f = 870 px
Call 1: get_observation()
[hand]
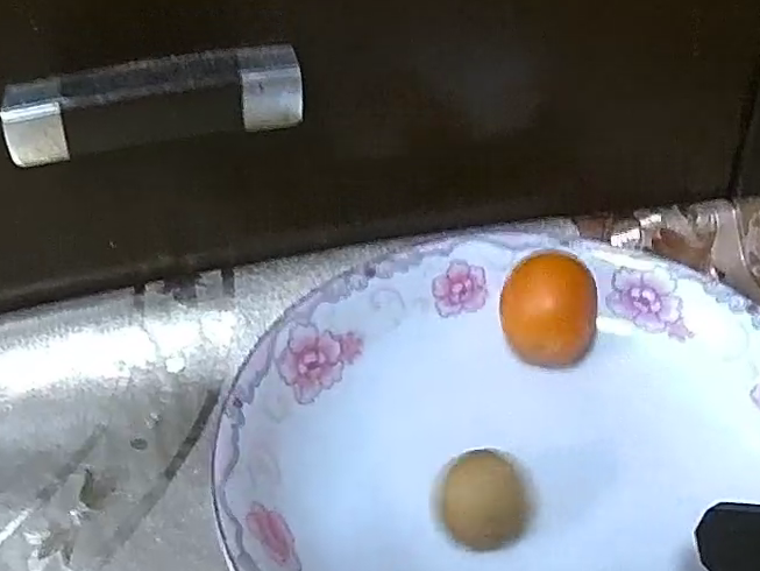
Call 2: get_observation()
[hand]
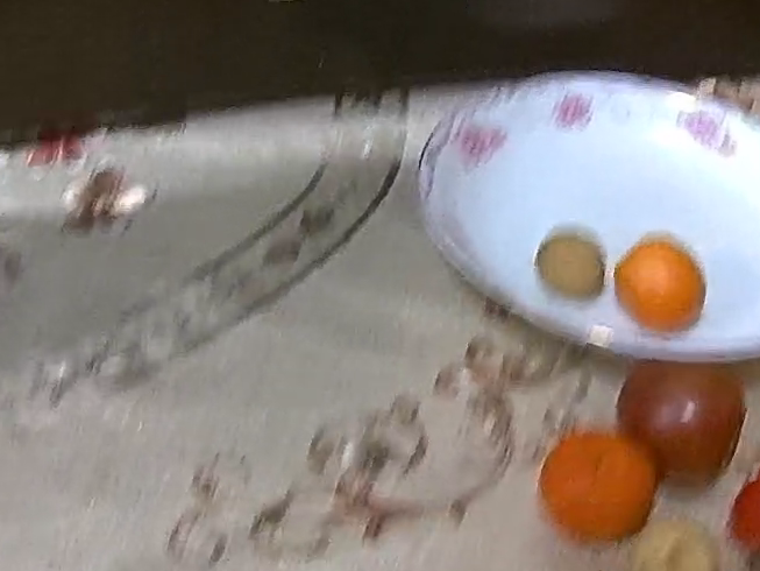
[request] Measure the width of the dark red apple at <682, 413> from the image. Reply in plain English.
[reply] 1.6 inches or so.
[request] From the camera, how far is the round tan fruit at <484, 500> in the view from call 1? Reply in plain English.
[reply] 9.0 inches or so.
